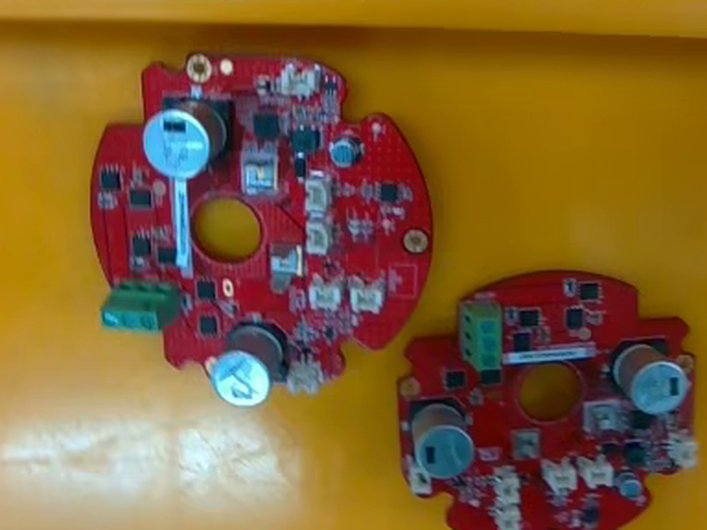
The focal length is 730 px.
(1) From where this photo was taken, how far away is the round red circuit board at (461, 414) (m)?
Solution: 0.215 metres
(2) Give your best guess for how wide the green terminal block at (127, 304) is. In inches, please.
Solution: 0.7 inches
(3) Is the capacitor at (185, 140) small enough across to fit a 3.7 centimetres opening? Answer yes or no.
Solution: yes
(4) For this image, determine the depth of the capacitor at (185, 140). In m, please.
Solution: 0.168 metres
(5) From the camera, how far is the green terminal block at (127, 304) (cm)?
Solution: 18.8 centimetres
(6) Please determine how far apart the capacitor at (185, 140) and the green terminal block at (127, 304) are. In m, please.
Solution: 0.050 metres
